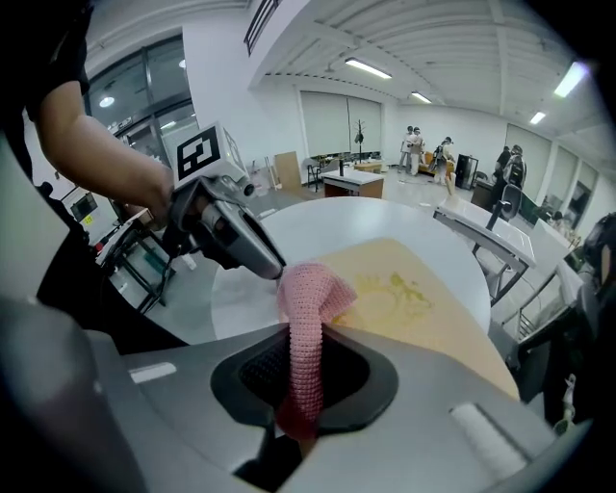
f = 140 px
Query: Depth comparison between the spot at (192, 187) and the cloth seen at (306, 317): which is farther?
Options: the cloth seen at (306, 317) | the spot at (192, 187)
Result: the spot at (192, 187)
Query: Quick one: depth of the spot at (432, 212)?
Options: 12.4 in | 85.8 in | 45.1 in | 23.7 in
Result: 85.8 in
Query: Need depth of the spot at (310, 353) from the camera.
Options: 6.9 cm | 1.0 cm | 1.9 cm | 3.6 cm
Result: 6.9 cm
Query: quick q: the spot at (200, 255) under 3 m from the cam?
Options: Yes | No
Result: Yes
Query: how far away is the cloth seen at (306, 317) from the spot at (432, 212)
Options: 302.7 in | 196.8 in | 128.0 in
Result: 128.0 in
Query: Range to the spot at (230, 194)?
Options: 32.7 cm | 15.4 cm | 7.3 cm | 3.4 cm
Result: 15.4 cm
